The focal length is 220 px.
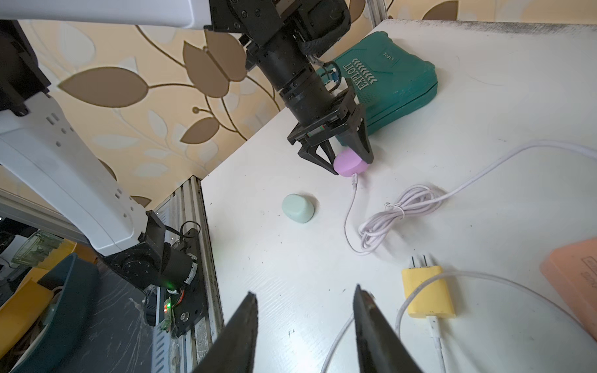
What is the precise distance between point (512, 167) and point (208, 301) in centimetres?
48.0

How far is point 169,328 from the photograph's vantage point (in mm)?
382

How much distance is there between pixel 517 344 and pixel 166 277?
0.461 metres

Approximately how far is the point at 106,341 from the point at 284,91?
22.55 inches

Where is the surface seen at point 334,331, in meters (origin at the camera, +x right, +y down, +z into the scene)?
(0.044, 0.163, 0.269)

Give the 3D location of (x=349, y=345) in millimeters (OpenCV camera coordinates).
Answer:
(58, 169, 255)

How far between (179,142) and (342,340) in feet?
1.953

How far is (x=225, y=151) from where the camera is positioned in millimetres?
684

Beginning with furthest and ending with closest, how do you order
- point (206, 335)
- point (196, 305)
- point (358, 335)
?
point (196, 305)
point (206, 335)
point (358, 335)

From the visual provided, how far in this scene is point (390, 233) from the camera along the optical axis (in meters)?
0.296

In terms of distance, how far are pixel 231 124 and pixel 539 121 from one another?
0.636 m

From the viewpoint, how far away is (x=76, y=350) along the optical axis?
1.612 feet

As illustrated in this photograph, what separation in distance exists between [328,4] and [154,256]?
0.408 m

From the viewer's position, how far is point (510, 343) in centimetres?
19.4

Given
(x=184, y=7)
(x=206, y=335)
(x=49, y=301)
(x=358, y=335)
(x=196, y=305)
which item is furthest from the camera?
(x=49, y=301)

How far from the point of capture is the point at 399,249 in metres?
0.280

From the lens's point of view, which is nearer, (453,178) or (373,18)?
(453,178)

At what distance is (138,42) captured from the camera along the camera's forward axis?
0.482 meters

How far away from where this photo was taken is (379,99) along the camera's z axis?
0.373 m

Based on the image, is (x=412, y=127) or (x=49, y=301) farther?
(x=49, y=301)

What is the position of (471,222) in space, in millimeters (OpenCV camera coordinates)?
(203, 39, 255)

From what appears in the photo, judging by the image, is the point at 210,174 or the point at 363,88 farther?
the point at 210,174

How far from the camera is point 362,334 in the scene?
0.086m
